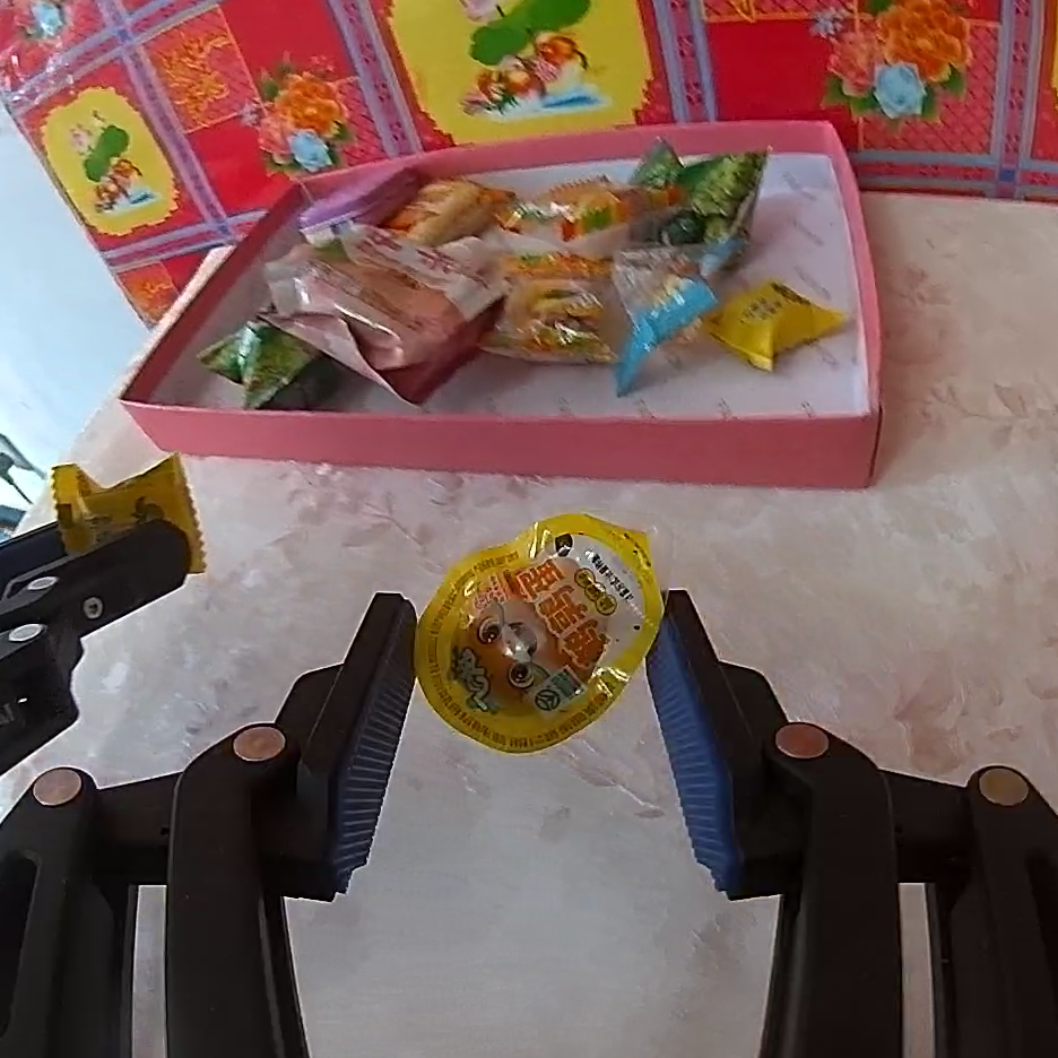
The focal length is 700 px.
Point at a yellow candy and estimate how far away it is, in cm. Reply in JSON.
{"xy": [762, 322], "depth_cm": 20.8}
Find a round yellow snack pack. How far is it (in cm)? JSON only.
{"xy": [536, 629], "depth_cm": 11.2}
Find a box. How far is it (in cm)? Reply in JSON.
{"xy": [818, 389], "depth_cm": 20.8}
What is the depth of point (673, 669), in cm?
9.4
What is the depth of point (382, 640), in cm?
9.8
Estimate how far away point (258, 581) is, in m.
0.215
